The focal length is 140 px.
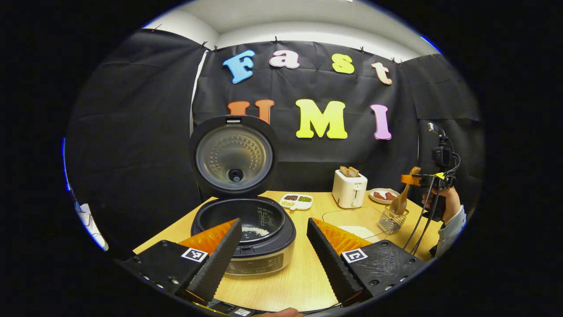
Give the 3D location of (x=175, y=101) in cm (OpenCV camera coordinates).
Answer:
(-73.6, -45.5, 68.9)

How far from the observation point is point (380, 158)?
860 mm

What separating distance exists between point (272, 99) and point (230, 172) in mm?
726

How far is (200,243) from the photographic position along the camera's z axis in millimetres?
80

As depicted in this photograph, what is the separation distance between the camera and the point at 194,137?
0.28 metres

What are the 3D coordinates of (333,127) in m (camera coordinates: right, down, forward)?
(0.346, -0.235, 0.883)

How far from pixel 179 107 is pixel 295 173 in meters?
0.98

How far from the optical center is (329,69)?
0.82 metres

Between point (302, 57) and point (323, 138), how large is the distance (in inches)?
29.74

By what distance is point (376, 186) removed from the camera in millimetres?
882

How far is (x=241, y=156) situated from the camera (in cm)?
35.1

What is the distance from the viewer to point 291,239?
8.43 inches

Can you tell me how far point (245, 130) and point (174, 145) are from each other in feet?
2.51

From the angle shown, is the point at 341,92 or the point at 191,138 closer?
the point at 191,138

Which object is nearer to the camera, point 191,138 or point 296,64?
point 191,138

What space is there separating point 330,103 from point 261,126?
2.473 ft

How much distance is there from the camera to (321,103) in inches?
34.36

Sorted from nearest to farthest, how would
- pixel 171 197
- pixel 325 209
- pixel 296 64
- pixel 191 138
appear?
pixel 191 138 < pixel 325 209 < pixel 171 197 < pixel 296 64

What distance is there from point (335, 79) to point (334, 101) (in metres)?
0.21

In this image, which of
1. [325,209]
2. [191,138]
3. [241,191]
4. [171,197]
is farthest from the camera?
[171,197]

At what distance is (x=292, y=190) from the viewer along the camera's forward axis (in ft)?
3.05

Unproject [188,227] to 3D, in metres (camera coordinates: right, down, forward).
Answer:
(-0.333, 0.280, 0.363)

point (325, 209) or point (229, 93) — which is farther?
point (229, 93)
